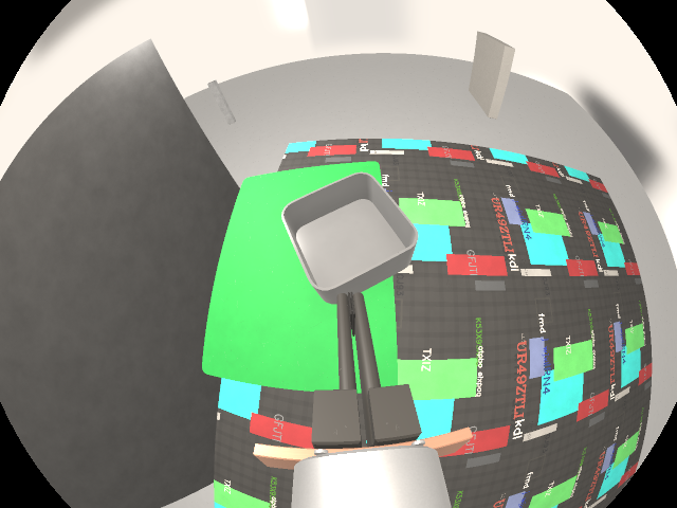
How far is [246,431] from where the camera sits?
0.31 metres

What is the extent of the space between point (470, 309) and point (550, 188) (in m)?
0.48

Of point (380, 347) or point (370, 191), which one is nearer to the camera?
point (380, 347)

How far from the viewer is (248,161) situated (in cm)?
183.4

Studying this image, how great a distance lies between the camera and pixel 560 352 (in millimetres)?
273

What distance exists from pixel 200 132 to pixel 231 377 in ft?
2.36

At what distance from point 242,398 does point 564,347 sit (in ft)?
2.10

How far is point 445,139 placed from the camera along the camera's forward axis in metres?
1.63

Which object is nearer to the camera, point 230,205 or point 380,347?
point 380,347

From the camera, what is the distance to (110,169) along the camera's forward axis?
309 millimetres

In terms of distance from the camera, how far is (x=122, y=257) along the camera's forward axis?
0.37 metres

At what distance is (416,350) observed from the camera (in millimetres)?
341

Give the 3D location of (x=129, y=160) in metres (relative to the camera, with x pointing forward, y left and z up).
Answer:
(0.357, 0.504, 0.226)

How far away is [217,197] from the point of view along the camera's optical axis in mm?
734

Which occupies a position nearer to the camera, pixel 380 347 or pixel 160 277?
pixel 380 347

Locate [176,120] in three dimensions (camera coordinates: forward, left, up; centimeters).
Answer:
(47.4, 47.7, 39.3)

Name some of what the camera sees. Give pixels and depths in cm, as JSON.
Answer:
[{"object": "bin", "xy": [349, 235], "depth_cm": 45.3}]

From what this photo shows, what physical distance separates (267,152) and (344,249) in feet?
5.84
